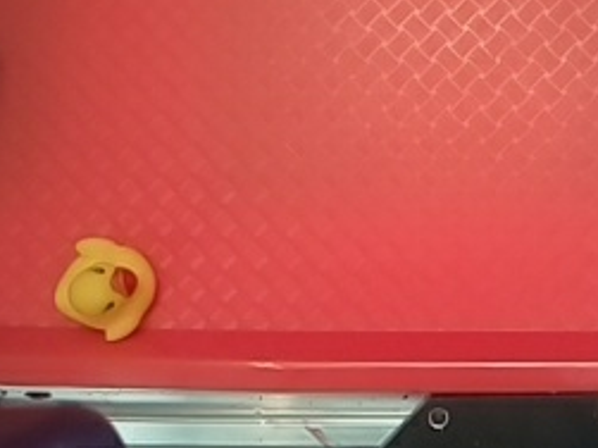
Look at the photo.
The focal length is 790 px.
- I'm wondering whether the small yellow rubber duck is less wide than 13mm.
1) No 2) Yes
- 1
